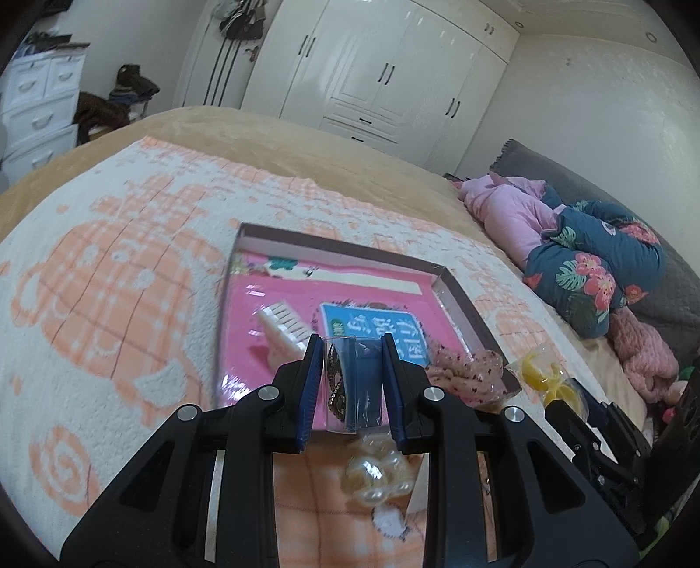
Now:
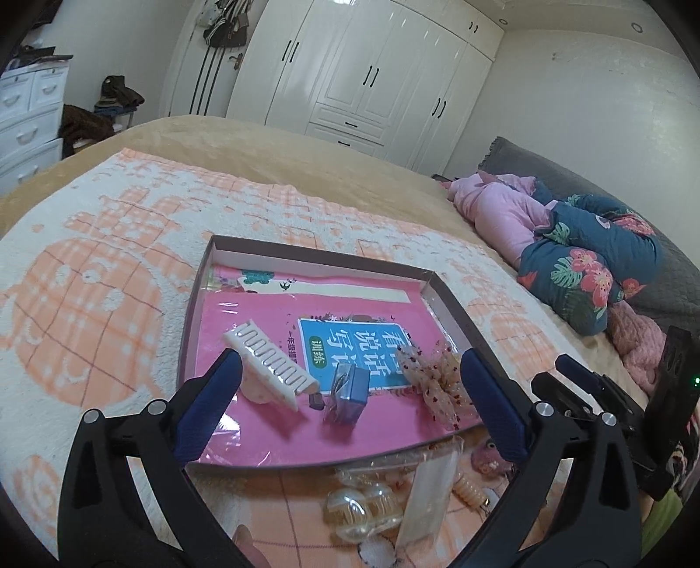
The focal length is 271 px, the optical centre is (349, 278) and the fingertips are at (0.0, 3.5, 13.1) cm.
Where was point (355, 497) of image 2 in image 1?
[373, 462]
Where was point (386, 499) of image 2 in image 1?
[400, 466]
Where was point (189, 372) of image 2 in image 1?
[223, 348]
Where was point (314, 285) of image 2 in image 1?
[334, 273]
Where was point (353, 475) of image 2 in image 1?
[373, 441]
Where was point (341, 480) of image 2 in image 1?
[362, 447]
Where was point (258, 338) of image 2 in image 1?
[289, 317]
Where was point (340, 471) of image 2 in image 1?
[360, 437]
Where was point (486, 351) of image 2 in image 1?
[491, 344]
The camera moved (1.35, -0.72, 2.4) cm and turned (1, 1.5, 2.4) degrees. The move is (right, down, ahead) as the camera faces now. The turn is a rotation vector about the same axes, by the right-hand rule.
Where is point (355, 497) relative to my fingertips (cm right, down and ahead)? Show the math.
Match in image 1: (373, 462)
Lens distortion: too large to triangulate
Depth by eye ≈ 11.9 cm
Right of the camera ≈ 0.3 cm
Down from the camera ≈ 12.8 cm
From the fingertips = (right, down, depth) − fingertips = (0.3, 12.8, 11.9) − (0.0, 3.5, 13.1) = (0.3, 9.3, -1.2) cm
Between the fingers? no
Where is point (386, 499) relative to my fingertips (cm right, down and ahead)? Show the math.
Match in image 1: (400, 466)
Lens distortion: too large to triangulate
Depth by eye ≈ 12.3 cm
Right of the camera ≈ 2.3 cm
Down from the camera ≈ 13.6 cm
From the fingertips = (right, down, depth) − fingertips = (2.3, 13.6, 12.3) − (0.0, 3.5, 13.1) = (2.3, 10.1, -0.8) cm
Between the fingers? no
